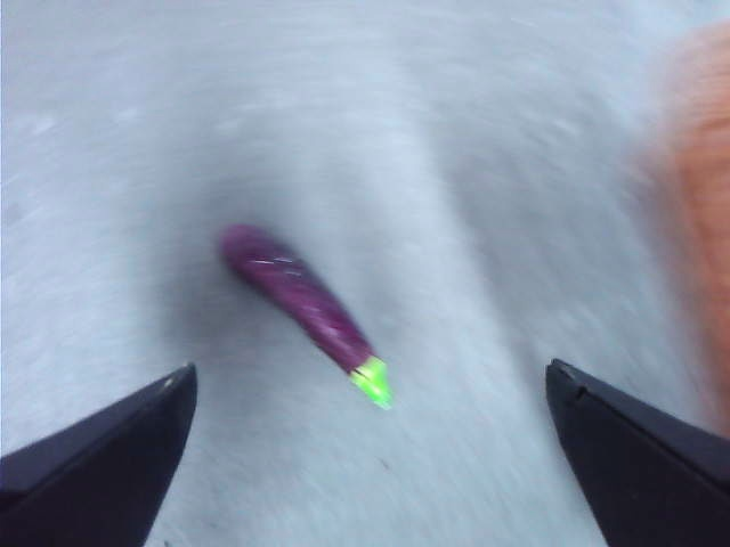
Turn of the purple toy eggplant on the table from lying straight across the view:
40 degrees
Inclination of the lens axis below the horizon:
64 degrees
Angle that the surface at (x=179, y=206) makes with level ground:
0 degrees
